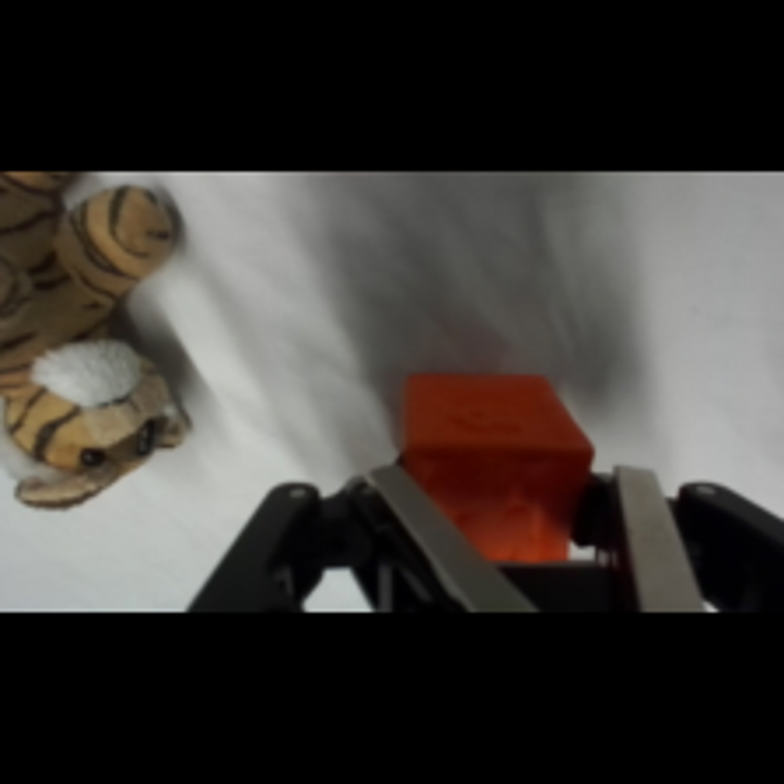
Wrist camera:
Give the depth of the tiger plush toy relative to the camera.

roughly 0.137 m

